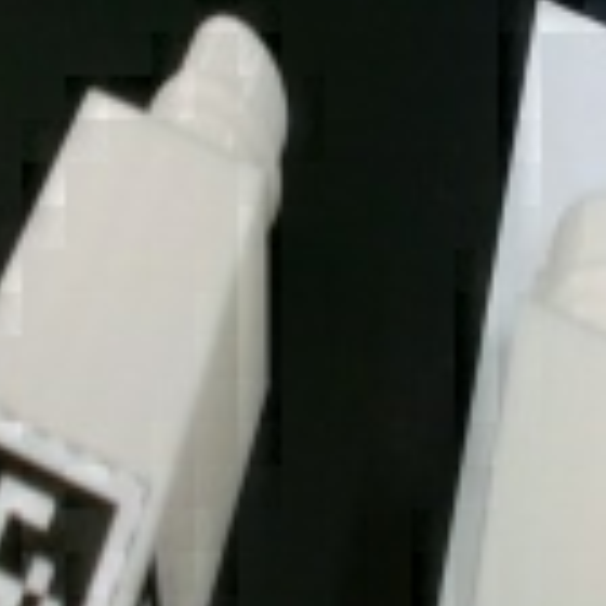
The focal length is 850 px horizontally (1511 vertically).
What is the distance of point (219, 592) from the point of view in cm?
14.2

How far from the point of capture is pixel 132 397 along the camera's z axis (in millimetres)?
120

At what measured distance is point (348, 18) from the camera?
20.7 centimetres

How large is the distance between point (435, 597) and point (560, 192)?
0.223ft

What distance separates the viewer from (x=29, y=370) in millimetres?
121

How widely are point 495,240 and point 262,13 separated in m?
0.065

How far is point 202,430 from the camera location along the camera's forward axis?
12.5 centimetres

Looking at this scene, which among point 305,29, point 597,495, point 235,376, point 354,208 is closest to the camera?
point 597,495

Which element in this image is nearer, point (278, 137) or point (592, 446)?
point (592, 446)

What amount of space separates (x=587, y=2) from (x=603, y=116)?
1.01 inches

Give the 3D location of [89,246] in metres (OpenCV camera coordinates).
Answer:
(-0.031, -0.005, 0.131)

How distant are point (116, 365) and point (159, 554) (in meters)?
0.017

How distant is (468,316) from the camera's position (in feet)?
0.554

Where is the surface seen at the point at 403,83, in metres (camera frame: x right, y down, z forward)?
(0.023, -0.028, 0.198)

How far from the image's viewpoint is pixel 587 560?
110 mm

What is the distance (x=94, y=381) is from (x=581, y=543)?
68mm

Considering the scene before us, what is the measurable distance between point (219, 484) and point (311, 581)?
0.064 ft

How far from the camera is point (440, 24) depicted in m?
0.208

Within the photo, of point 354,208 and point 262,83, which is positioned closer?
point 262,83

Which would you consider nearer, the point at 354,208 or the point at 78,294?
the point at 78,294

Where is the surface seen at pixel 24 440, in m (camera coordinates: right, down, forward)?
(-0.037, 0.010, 0.117)

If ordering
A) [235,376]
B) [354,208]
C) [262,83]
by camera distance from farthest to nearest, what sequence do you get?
[354,208] → [262,83] → [235,376]

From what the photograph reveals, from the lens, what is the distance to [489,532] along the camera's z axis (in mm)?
112
